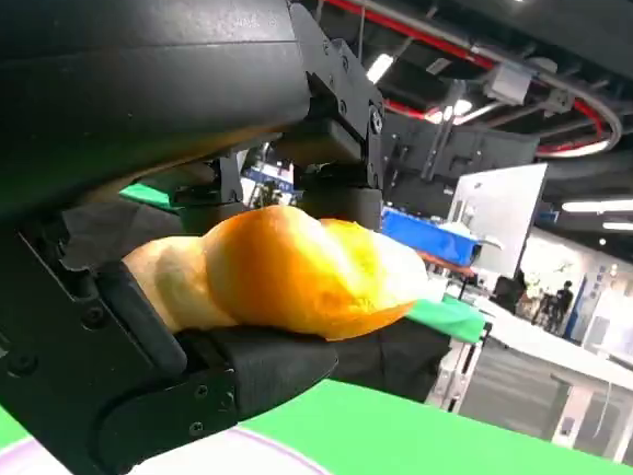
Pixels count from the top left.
nearest to cam (the spot at (x=620, y=223)|the spot at (x=560, y=455)) = The spot at (x=560, y=455)
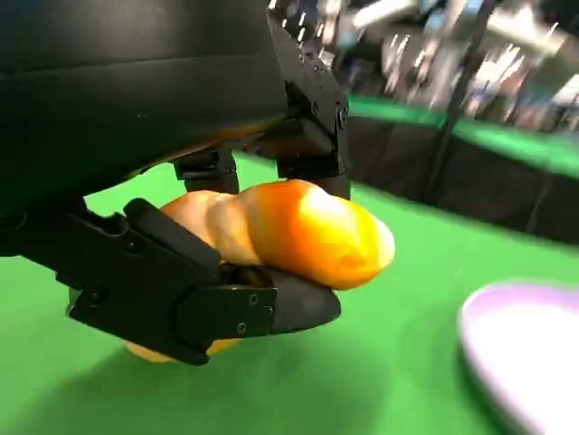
nearest to cam (the plate located at (x=529, y=354)|the spot at (x=460, y=126)) = The plate located at (x=529, y=354)
